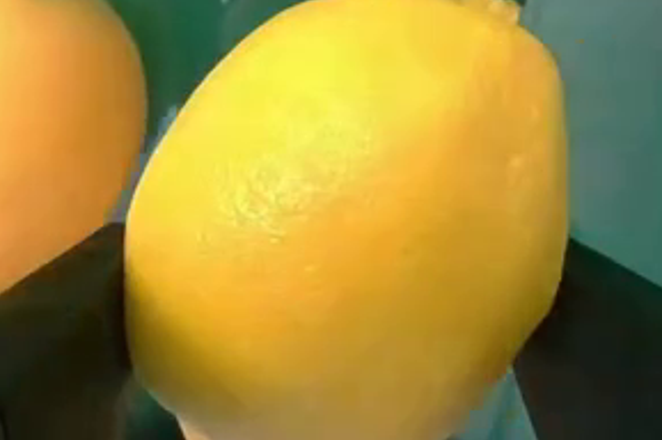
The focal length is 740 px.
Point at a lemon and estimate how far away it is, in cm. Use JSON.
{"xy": [347, 230], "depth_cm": 7.5}
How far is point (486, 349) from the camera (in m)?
0.082
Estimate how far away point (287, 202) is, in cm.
7.6
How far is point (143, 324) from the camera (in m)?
0.087
